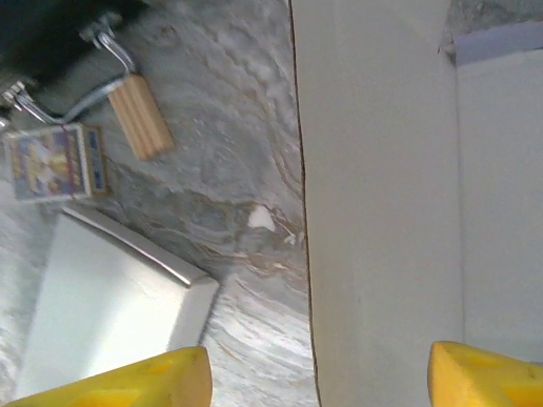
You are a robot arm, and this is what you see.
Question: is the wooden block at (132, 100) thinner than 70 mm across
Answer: yes

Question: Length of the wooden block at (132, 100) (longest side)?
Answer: about 62 mm

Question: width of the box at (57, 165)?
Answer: about 60 mm

